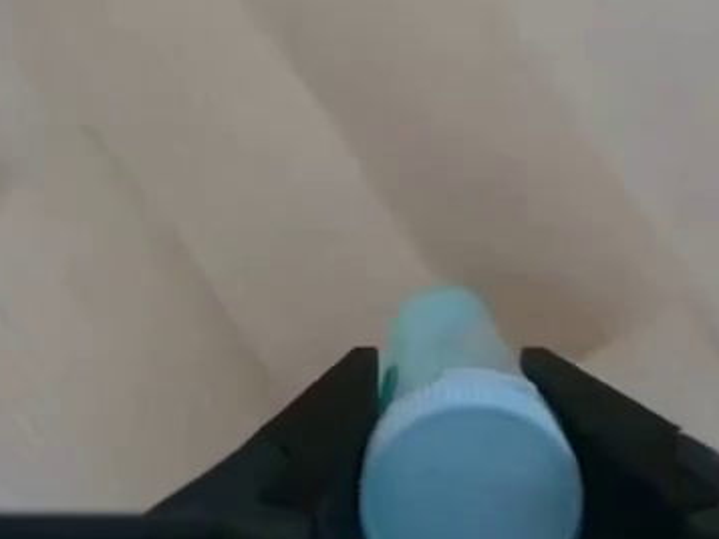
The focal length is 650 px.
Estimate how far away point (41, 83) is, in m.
0.154
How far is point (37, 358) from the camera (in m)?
0.160
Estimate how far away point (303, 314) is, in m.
0.157
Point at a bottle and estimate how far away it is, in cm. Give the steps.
Location: (472, 481)
Edge pixels: (369, 443), (566, 443)
Size in pixels = 566 - 369 = 197 px
Real size: about 2.3 cm
Depth = focal length * real size / size in pixels = 650 * 2.3 / 197 = 7.6 cm
